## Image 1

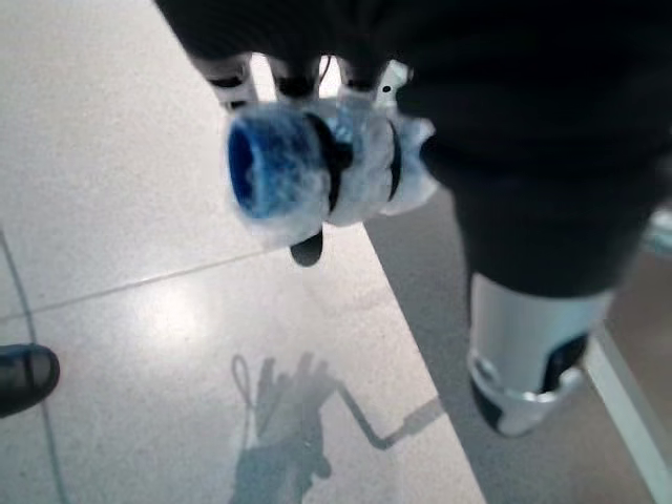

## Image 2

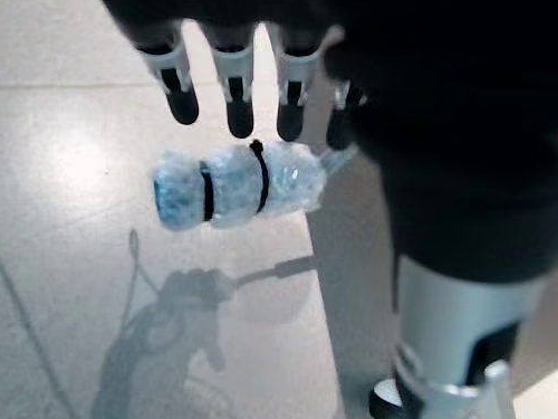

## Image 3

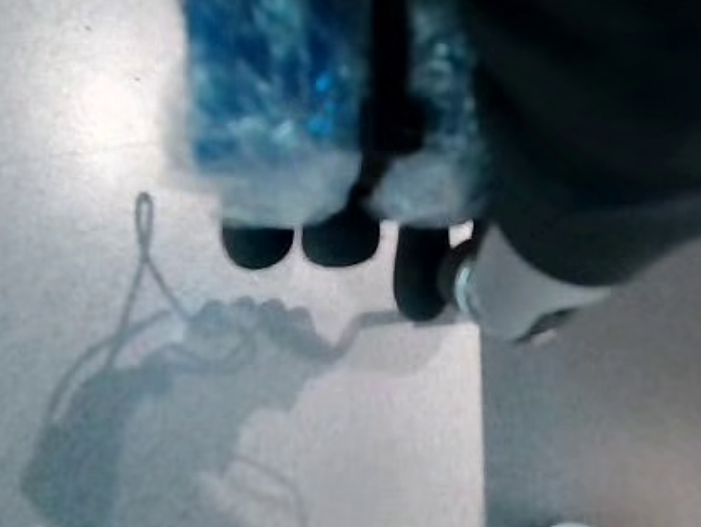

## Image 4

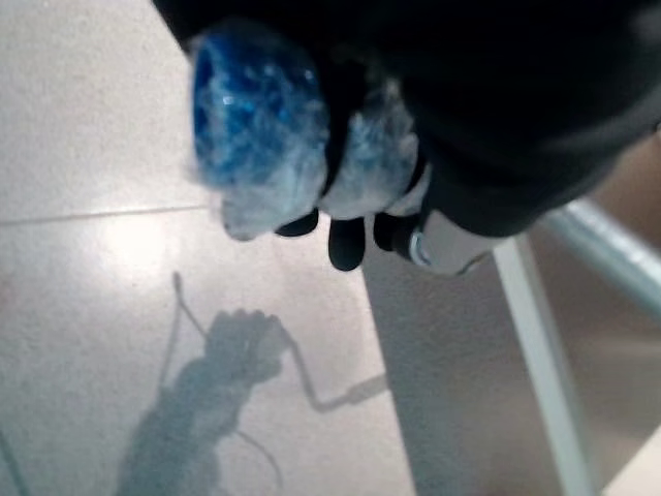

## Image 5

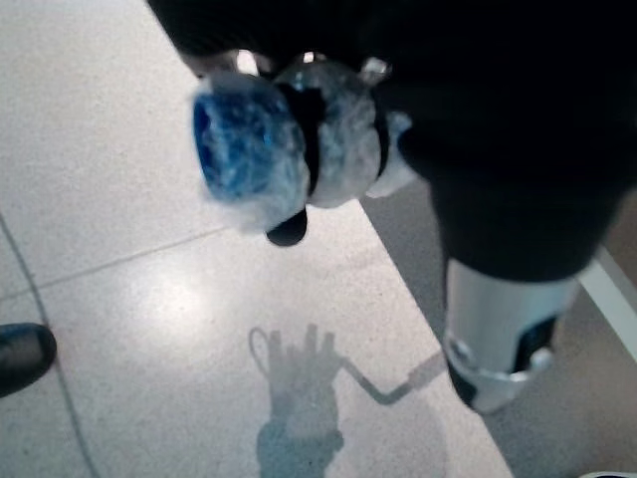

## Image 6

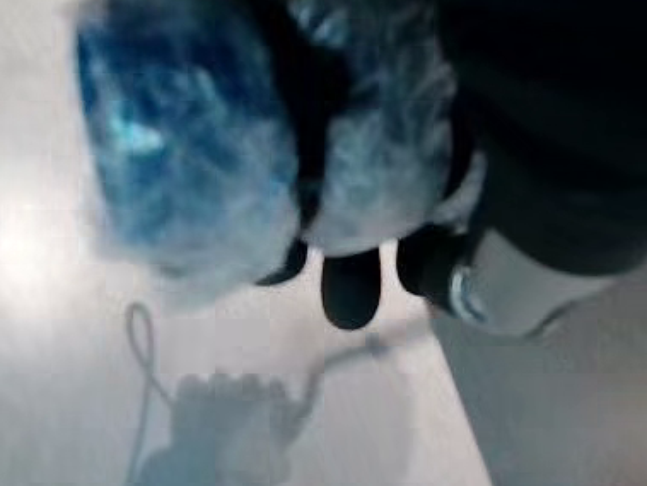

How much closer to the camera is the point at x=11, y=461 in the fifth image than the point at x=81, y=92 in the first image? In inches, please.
8.9 in
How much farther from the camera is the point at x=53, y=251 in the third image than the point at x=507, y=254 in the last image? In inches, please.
10.7 in
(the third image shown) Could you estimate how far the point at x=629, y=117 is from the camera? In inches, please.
2.6 in
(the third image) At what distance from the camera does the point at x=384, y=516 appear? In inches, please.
16.9 in
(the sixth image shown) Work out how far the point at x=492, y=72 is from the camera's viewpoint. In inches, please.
2.8 in
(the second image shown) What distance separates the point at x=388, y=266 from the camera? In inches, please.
24.4 in
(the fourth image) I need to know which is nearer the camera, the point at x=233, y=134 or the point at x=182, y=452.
the point at x=233, y=134
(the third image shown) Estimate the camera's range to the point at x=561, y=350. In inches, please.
19.8 in
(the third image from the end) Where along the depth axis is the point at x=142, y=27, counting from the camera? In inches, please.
18.8 in
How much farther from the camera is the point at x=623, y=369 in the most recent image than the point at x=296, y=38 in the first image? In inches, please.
18.8 in
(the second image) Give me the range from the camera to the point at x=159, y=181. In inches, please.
7.2 in
